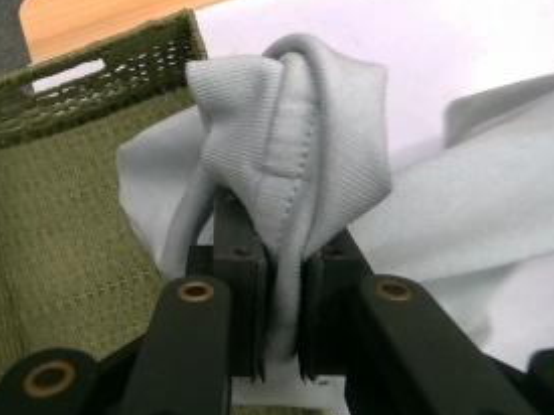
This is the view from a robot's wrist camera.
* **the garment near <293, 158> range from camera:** 8.6 cm
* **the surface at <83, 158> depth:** 43.7 cm
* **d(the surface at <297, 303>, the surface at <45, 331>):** 41.0 cm
